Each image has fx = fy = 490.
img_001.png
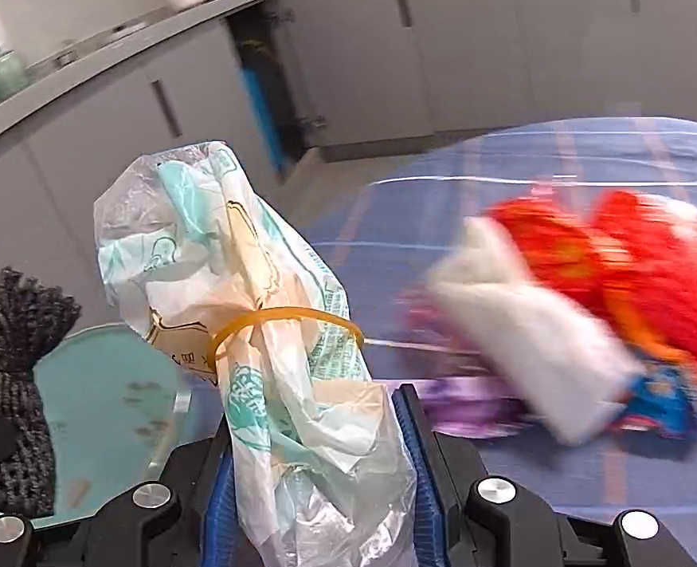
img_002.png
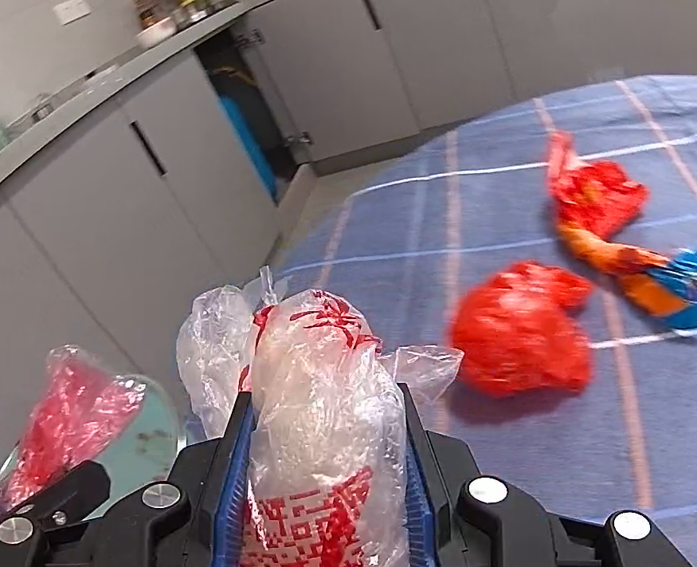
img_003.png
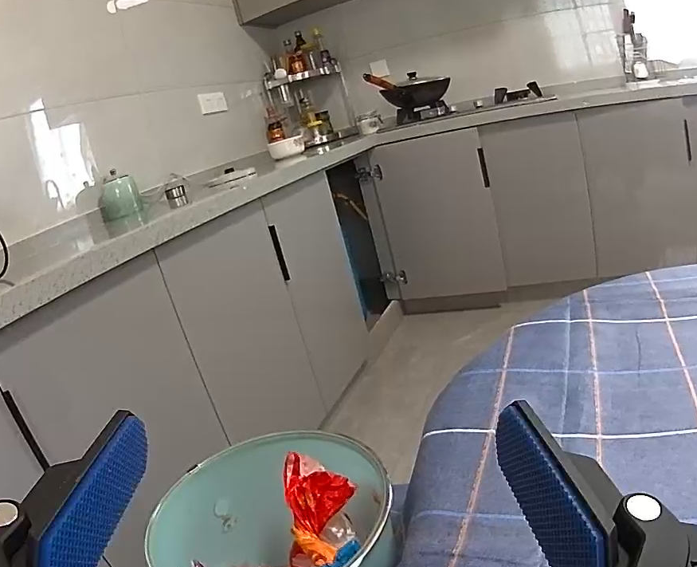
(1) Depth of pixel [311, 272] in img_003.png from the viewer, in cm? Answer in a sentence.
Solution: The estimated depth of pixel [311, 272] in img_003.png from the camera is 140.2 cm.
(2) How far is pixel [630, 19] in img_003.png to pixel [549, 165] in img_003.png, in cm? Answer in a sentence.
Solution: Pixel [630, 19] in img_003.png and pixel [549, 165] in img_003.png are 93.1 cm apart.
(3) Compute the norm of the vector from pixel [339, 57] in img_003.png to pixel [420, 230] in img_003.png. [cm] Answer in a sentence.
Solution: The actual distance between pixel [339, 57] in img_003.png and pixel [420, 230] in img_003.png is close to 106.3 cm.
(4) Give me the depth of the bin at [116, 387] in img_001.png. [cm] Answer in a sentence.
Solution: The distance from the camera to the bin at [116, 387] in img_001.png is 42.7 cm.
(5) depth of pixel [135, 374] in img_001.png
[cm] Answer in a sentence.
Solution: The distance from the camera to pixel [135, 374] in img_001.png is 42.0 cm.
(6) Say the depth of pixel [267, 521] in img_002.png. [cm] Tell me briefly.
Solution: The scene depth at pixel [267, 521] in img_002.png is 9.1 cm.
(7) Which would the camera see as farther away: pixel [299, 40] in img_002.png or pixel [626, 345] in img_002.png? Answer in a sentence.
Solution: Between pixel [626, 345] in img_002.png and pixel [299, 40] in img_002.png, the one that lies farther from the camera is pixel [299, 40] in img_002.png.
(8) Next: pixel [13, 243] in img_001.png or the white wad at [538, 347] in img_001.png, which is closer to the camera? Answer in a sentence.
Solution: Between pixel [13, 243] in img_001.png and the white wad at [538, 347] in img_001.png, the lens is nearest to the white wad at [538, 347] in img_001.png.
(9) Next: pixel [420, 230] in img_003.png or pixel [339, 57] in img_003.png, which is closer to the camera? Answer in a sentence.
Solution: Out of pixel [420, 230] in img_003.png and pixel [339, 57] in img_003.png, closest to the camera is pixel [420, 230] in img_003.png.
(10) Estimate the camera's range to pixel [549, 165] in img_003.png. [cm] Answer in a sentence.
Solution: The distance from the camera to pixel [549, 165] in img_003.png is 168.4 cm.
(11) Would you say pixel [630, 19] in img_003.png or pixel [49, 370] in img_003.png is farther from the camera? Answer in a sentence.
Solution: For pixel [630, 19] in img_003.png versus pixel [49, 370] in img_003.png, the deeper object is pixel [630, 19] in img_003.png.
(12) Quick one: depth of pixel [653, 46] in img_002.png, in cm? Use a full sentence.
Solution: The distance between the camera and pixel [653, 46] in img_002.png comes out to 134.4 cm.
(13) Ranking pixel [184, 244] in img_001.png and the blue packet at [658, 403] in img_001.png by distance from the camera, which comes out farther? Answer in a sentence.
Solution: For pixel [184, 244] in img_001.png versus the blue packet at [658, 403] in img_001.png, the deeper object is the blue packet at [658, 403] in img_001.png.
